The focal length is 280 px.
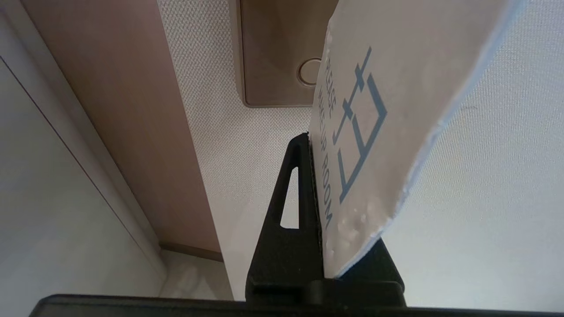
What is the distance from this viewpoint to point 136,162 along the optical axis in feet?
2.100

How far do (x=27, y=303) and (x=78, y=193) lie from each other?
7.03 inches

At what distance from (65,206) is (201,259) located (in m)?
0.510

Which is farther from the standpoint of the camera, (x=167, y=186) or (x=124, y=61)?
(x=167, y=186)

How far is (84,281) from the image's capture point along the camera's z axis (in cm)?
54.9

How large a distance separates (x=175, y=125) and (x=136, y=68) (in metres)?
0.126

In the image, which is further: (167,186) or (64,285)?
(167,186)

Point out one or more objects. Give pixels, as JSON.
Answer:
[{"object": "sign", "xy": [387, 110]}]

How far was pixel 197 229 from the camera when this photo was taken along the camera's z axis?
0.853m

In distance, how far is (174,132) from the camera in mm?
565

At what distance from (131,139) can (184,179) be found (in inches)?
5.83

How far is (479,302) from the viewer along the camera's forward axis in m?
0.428

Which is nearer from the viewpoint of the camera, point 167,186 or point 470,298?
point 470,298

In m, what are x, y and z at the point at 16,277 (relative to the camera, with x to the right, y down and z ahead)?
(-0.392, 0.176, 0.420)

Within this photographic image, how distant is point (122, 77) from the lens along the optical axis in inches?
18.88

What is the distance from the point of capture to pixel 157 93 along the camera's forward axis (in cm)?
50.0

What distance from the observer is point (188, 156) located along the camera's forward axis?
0.614 m

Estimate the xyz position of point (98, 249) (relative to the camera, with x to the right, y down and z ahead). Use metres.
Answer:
(-0.373, 0.186, 0.577)
